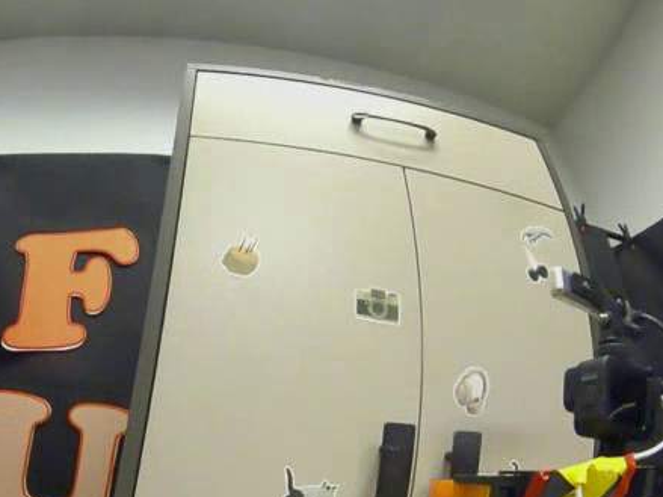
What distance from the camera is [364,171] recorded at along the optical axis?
1.926 feet

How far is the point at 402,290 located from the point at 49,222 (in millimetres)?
802

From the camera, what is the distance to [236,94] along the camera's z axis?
61.4cm

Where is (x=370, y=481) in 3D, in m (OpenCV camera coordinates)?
(0.053, 0.229, 0.400)

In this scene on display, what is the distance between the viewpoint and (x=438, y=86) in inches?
103.53

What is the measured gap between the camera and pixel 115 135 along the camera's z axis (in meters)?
1.800

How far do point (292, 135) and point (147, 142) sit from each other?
1435mm

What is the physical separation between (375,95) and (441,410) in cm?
48.1

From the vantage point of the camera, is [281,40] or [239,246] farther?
[281,40]

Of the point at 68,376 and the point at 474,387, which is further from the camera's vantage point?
the point at 68,376

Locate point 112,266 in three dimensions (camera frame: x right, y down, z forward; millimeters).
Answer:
(-435, 34, 897)

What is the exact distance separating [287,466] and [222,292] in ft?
0.632

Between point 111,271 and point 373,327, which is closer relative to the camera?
point 373,327

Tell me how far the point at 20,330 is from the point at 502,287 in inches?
33.19

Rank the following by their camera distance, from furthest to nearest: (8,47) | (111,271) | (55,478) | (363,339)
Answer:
(8,47)
(111,271)
(55,478)
(363,339)

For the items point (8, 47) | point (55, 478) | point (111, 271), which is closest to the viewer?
point (55, 478)

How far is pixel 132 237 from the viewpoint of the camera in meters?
0.943

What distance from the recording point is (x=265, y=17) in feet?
7.241

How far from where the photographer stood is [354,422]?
42.2 cm

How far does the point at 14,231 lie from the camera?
2.924 feet

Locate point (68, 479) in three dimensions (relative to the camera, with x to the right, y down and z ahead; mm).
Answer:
(-439, 462, 660)

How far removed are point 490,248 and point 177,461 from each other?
0.444 meters

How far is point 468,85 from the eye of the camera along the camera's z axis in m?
2.611
